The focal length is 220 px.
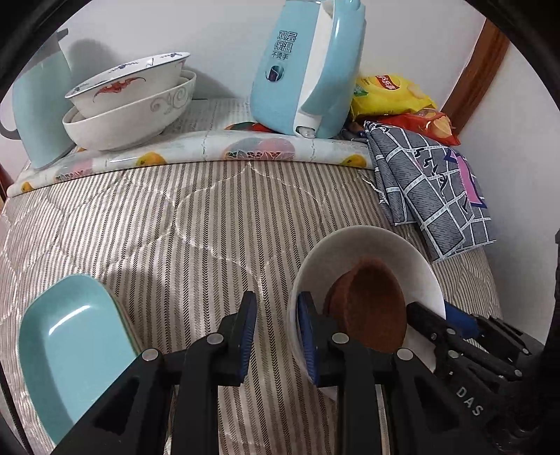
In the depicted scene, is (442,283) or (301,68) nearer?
(301,68)

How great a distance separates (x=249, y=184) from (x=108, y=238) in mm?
156

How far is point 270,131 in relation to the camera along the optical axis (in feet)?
0.877

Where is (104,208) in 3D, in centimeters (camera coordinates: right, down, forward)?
(-18.3, -3.7, 17.3)

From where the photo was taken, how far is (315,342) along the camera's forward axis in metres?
0.077

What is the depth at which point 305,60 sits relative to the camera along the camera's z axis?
0.172m

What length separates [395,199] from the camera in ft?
0.725

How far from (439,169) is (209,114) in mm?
357

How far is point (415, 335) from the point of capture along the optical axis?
12.9 cm

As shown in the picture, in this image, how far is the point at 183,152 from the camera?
0.661ft

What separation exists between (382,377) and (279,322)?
104 millimetres

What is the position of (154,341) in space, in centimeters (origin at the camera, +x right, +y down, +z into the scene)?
(-9.3, 7.4, 13.2)

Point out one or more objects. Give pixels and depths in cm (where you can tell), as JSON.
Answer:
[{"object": "striped quilt", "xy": [158, 224], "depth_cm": 17.8}, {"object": "blue kettle", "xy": [301, 67], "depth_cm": 18.0}, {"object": "jug", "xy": [39, 105]}]

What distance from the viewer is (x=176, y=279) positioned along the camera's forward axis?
15.9cm

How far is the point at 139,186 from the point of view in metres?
0.194

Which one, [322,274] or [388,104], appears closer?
[322,274]

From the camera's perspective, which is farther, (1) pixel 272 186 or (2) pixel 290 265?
(1) pixel 272 186

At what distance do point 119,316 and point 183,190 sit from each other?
14.1cm
